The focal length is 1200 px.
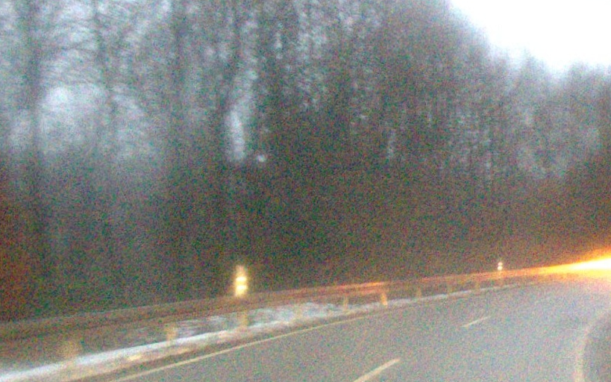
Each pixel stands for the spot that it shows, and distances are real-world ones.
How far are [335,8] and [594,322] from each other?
1233cm

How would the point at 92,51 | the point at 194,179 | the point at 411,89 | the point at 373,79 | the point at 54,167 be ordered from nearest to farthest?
the point at 92,51 < the point at 54,167 < the point at 194,179 < the point at 373,79 < the point at 411,89

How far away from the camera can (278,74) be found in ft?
120

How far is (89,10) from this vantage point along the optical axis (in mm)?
28078

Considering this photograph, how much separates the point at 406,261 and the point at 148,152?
78.0ft

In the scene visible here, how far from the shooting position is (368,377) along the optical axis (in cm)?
1556

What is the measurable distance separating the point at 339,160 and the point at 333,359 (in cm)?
2861

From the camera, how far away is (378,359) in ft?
57.2

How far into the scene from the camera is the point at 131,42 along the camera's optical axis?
95.4 ft

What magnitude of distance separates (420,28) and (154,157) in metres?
11.8

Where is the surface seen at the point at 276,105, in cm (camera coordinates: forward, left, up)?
(4315, 99, 286)

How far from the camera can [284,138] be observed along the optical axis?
43260 mm

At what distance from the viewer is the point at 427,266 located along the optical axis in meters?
60.8

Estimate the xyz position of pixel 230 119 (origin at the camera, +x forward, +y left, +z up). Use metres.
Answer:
(38.03, 2.30, 2.08)

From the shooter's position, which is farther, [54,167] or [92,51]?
[54,167]

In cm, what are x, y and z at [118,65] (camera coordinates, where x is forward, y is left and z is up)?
(2943, 437, 281)

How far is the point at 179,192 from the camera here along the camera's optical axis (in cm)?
3393

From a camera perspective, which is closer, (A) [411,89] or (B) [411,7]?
(B) [411,7]

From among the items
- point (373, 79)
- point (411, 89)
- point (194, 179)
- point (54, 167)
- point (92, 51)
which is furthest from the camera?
point (411, 89)

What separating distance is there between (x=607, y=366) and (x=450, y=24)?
2423 cm

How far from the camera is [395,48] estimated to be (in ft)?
130

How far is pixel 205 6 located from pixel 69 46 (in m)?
3.65
